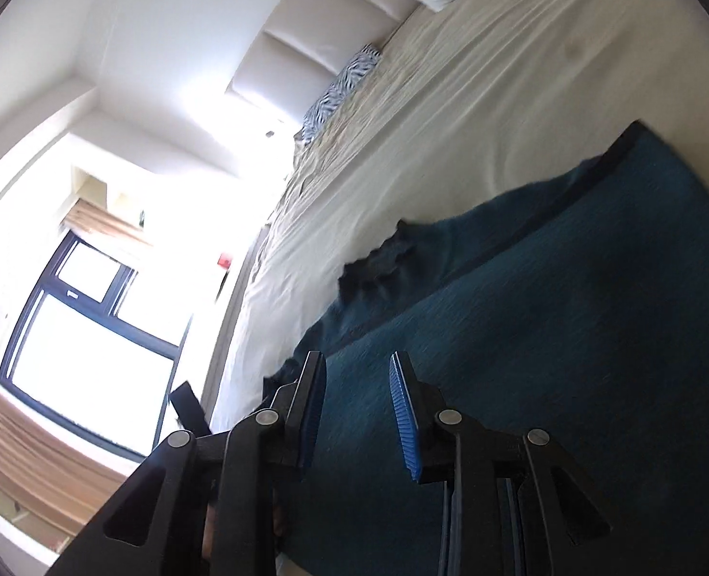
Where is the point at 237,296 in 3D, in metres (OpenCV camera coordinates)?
(-0.709, 0.050, 1.718)

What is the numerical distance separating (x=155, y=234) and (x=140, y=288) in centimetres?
50.8

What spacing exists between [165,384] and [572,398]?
103.56 inches

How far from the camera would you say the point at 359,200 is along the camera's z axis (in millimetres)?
456

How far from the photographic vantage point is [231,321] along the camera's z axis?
63.61 inches

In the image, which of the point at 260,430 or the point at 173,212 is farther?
the point at 173,212

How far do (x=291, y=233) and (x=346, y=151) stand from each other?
0.258m

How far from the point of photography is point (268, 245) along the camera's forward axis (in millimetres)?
999

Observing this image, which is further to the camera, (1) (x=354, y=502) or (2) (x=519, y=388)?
(1) (x=354, y=502)

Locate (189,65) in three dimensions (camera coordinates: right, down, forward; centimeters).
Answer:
(-112.1, -149.7, 136.2)

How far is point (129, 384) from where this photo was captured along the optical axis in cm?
182.2

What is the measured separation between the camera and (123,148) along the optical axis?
1.585 m

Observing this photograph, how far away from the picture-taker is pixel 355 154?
616mm

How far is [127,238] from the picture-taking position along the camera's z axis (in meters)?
2.078

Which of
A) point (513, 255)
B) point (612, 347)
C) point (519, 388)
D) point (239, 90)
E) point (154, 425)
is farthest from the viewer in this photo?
point (154, 425)

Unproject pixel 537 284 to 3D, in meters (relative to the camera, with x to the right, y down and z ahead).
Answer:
(0.105, -0.002, 0.150)

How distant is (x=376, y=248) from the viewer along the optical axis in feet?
1.102

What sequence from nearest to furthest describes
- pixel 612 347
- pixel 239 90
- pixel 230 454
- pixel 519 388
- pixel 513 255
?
pixel 230 454 < pixel 612 347 < pixel 519 388 < pixel 513 255 < pixel 239 90

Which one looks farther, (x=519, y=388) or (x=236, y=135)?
(x=236, y=135)

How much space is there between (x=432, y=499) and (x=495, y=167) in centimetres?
25.7

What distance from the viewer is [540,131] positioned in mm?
187

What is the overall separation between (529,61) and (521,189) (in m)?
0.198

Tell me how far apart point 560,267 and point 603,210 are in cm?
4.5
